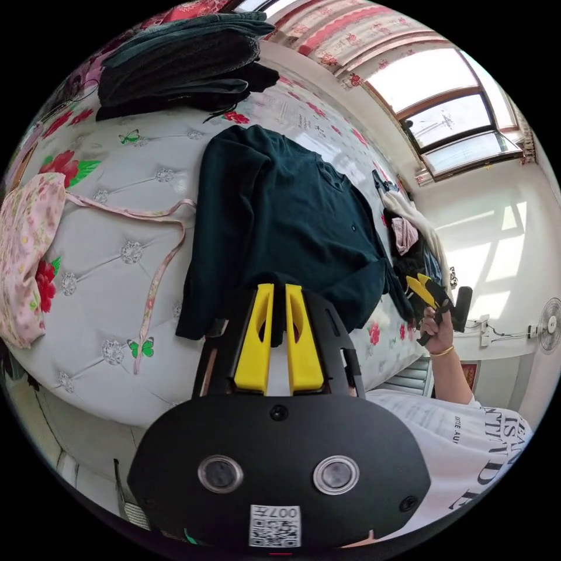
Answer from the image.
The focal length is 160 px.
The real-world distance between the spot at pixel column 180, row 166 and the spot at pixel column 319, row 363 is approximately 365 mm.
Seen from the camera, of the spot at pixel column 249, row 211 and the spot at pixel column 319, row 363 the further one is the spot at pixel column 249, row 211.
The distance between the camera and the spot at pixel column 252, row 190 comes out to 263 mm.
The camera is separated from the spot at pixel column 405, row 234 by 639 mm.
